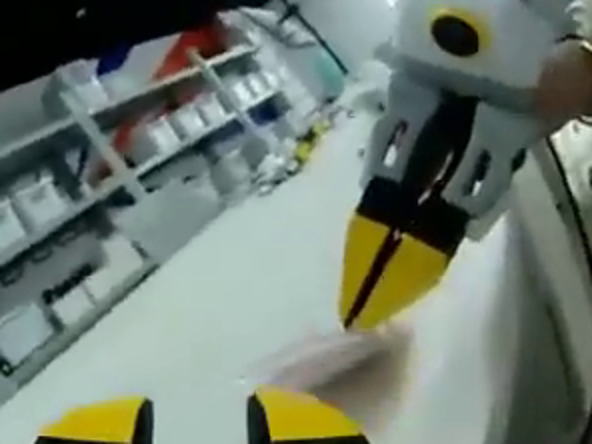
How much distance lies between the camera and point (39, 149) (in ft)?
8.227

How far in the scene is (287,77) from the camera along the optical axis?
4.989 metres

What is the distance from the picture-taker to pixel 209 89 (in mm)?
4148

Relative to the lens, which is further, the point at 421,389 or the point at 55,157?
the point at 55,157

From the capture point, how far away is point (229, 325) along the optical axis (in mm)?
459

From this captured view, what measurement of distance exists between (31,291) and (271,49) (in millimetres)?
4077

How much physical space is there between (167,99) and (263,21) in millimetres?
2072

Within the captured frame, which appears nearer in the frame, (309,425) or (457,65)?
(309,425)

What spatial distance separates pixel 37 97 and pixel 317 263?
3.654 m

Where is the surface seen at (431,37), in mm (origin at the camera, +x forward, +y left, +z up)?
(170, -64, 80)

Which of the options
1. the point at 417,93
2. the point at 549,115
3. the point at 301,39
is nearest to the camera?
the point at 549,115

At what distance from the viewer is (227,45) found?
16.076 feet

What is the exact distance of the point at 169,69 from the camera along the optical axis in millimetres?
4388

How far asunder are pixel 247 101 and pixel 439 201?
13.428ft

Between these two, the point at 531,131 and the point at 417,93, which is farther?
the point at 417,93

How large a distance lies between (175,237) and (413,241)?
5.017 ft

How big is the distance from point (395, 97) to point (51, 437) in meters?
0.210

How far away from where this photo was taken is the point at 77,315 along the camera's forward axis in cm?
230.0

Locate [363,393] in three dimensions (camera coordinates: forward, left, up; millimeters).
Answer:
(219, -41, -93)

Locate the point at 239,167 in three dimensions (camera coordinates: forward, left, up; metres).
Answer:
(3.726, 0.503, 0.490)

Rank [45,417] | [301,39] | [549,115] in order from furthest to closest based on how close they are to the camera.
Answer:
1. [301,39]
2. [45,417]
3. [549,115]

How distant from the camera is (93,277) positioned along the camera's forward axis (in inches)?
96.48

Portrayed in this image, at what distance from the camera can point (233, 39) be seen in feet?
15.863
